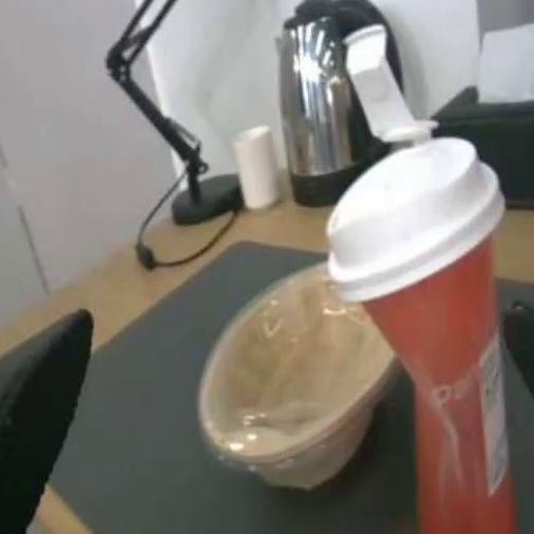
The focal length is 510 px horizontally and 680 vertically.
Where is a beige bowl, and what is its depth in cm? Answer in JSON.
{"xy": [298, 370], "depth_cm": 45.3}
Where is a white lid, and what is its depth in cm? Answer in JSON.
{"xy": [428, 202], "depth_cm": 20.7}
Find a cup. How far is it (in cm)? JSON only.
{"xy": [410, 231], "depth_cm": 20.9}
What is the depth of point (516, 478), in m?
0.35
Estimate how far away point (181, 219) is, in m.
0.97
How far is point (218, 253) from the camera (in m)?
0.81
